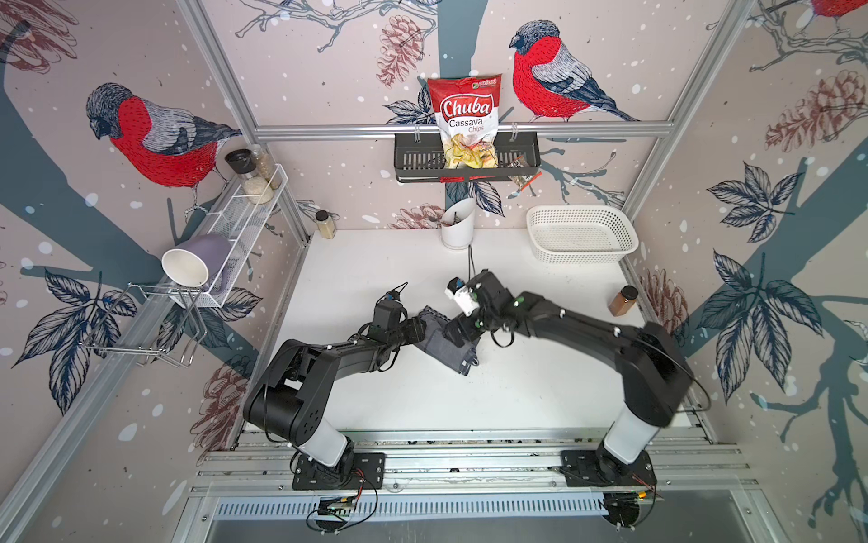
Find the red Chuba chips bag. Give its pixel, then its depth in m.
(467, 110), 0.820 m
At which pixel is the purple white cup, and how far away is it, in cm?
(191, 264), 61.9 cm
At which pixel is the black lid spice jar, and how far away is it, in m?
(243, 162), 0.791 m
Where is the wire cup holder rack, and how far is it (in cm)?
(155, 321), 60.1 cm
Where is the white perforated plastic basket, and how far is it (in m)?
(560, 234), 1.231 m
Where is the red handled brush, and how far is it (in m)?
(516, 194), 1.178 m
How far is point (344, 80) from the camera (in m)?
0.87
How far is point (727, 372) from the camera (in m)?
0.80
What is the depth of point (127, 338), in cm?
56.6
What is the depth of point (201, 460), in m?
0.76
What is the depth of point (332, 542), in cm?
105.6
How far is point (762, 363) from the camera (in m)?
0.71
